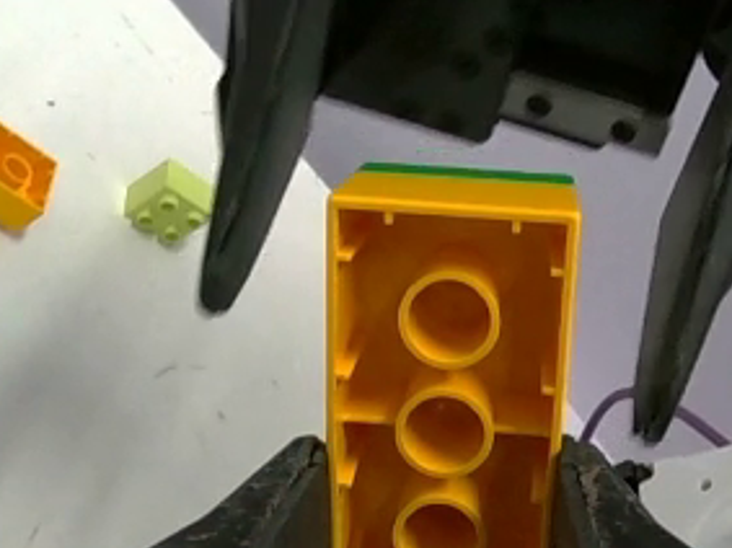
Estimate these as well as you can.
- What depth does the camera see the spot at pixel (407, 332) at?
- Approximately 129 mm.
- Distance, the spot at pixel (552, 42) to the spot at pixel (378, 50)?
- About 38 mm apart.
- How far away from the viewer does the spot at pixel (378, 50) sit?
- That's 225 mm.
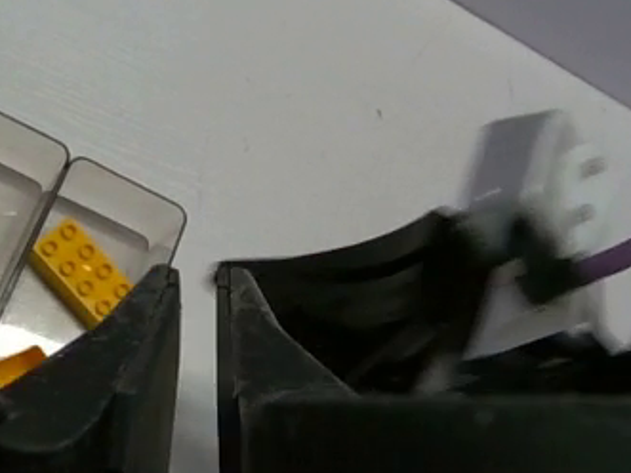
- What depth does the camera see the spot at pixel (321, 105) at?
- Approximately 613 mm.
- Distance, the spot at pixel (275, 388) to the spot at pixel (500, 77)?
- About 709 mm apart.
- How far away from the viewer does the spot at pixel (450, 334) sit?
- That's 271 mm.
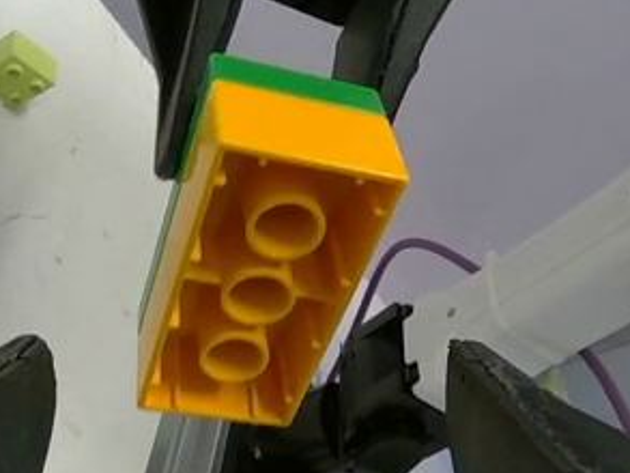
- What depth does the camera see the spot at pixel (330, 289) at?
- Approximately 150 mm.
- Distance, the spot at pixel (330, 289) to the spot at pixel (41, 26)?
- About 453 mm apart.
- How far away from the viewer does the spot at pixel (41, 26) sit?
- That's 540 mm.
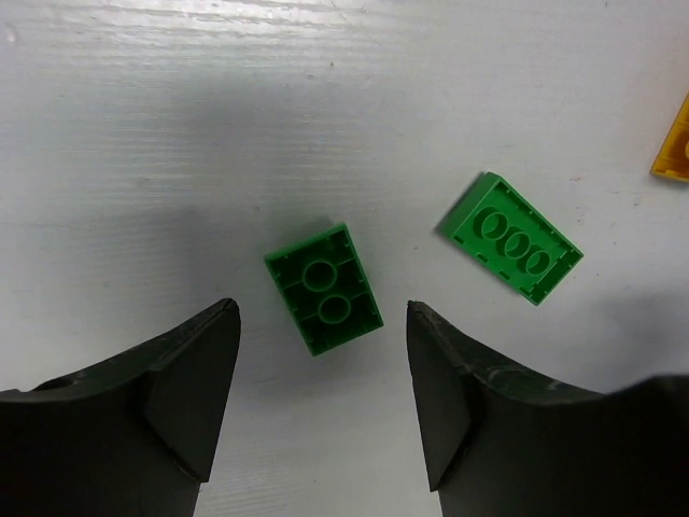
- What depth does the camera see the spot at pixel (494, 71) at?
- Approximately 161 mm.
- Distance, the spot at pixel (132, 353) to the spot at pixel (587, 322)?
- About 227 mm apart.
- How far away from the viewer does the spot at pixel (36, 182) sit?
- That's 143 mm.
